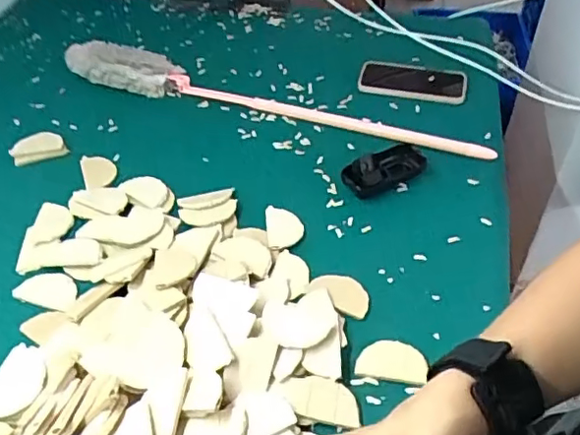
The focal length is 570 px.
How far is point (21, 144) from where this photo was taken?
78.7 centimetres

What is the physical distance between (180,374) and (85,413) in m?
0.084

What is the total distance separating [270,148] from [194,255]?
225 mm

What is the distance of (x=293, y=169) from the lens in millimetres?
767

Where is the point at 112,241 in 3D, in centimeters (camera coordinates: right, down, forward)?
(-20.6, 2.8, 66.5)

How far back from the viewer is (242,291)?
1.869ft

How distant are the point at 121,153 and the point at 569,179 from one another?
2.590 ft

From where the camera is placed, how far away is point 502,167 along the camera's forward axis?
73.5 cm

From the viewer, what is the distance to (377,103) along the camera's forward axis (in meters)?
0.847

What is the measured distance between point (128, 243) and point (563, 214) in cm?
82.2

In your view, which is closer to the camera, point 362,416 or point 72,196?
point 362,416

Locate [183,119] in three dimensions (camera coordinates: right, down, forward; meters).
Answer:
(-0.158, -0.145, 0.848)

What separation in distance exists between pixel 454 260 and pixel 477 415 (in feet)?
1.293

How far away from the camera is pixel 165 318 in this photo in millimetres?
551

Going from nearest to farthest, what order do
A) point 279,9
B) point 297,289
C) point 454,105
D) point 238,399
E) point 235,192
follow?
point 238,399 < point 297,289 < point 235,192 < point 454,105 < point 279,9

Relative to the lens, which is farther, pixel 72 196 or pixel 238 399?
pixel 72 196

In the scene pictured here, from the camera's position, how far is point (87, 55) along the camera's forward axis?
0.914 meters

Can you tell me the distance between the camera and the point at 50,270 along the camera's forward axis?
65.0 centimetres

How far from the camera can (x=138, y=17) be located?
3.431 ft

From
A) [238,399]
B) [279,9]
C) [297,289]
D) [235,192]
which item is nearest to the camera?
[238,399]

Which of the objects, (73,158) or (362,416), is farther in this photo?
(73,158)

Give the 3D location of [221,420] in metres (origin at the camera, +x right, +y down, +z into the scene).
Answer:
(-0.059, 0.174, 0.492)

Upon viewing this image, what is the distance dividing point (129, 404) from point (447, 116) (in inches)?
24.25
